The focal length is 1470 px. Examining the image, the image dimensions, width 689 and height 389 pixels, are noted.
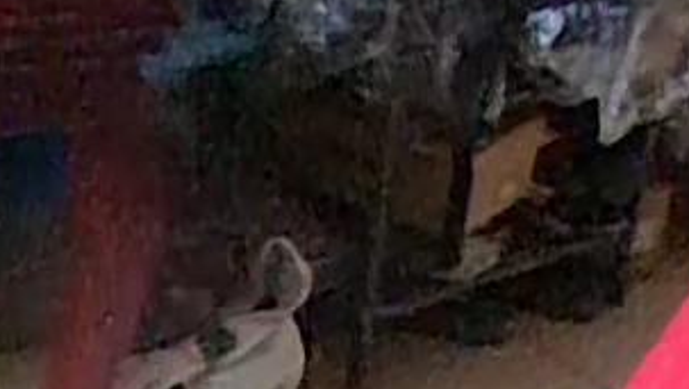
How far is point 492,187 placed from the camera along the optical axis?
1616 millimetres

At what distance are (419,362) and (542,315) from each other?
7.78 inches

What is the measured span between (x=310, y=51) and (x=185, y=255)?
0.245 metres

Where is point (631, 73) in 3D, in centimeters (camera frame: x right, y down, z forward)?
(29.3, -12.3, 151.8)

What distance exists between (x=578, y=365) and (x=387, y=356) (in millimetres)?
337

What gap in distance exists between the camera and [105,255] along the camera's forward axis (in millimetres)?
1273

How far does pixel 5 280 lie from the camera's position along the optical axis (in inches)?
49.86

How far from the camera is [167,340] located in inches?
53.51

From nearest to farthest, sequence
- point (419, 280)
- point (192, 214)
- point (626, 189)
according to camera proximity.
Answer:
point (192, 214)
point (419, 280)
point (626, 189)

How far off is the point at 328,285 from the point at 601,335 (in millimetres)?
476

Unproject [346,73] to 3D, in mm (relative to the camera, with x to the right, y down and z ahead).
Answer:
(2, -116, 1427)

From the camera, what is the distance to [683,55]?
5.200ft

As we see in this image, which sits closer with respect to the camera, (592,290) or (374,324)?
(374,324)

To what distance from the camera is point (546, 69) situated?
1550 millimetres

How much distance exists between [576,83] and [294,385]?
446 millimetres

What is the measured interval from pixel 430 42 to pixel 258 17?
0.183 metres

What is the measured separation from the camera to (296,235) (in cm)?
143.1

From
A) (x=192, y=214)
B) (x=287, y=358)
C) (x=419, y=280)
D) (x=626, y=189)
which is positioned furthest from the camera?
(x=626, y=189)

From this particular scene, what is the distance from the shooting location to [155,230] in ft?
4.193

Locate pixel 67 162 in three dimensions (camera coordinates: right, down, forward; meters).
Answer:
(-0.222, -0.025, 1.177)

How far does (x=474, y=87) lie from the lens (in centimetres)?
151.6

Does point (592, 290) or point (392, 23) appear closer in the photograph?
point (392, 23)
